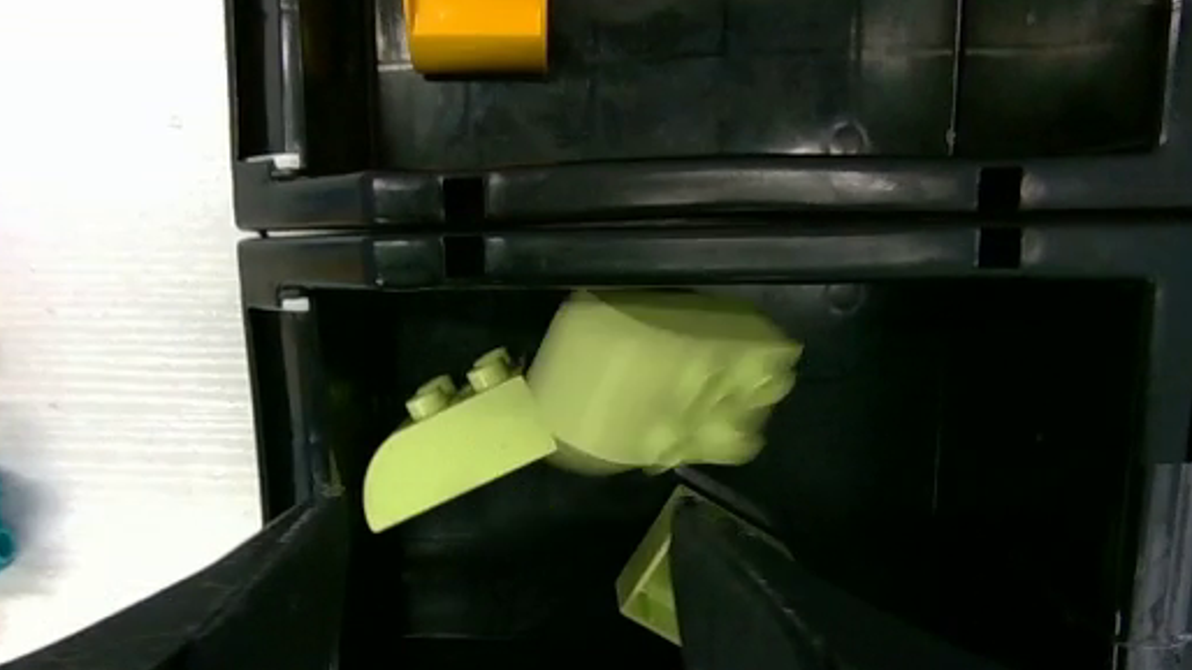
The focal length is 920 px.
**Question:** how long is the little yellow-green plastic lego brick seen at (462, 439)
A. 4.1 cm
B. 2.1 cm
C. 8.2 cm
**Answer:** A

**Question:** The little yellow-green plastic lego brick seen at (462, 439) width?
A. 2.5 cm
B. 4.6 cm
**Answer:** A

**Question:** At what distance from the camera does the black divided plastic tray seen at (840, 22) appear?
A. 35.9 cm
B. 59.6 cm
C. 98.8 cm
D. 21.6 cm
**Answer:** D

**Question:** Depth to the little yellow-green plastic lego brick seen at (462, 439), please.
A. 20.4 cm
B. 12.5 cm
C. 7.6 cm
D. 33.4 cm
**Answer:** A

